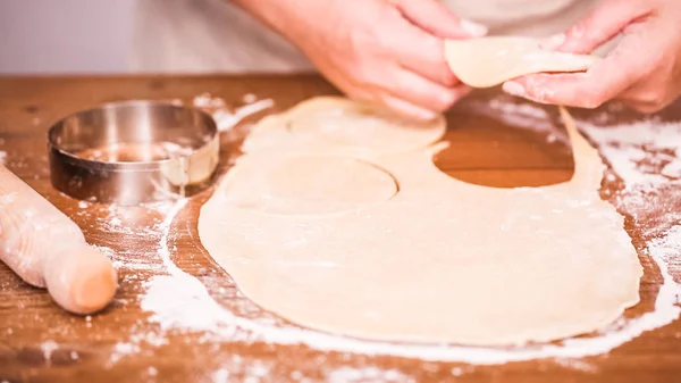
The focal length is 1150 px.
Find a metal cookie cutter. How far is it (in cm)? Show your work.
Position in the image: (134, 151)
Endpoints: (50, 158), (218, 147)
Span in the image = √((218 - 50)² + (158 - 147)²) = 168 px
Physical span ≈ 10.4 cm
Depth = focal length × physical span / span in the image = 1150 × 10.4 / 168 = 71.2 cm
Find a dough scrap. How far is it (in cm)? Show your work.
Position in the image: (430, 249)
Endpoints: (199, 225), (641, 269)
Span in the image = √((641 - 199)² + (269 - 225)²) = 444 px
Physical span ≈ 23.1 cm
Depth = focal length × physical span / span in the image = 1150 × 23.1 / 444 = 59.8 cm
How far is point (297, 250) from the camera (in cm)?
60.9
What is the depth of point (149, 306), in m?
0.572
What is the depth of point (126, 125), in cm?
73.9
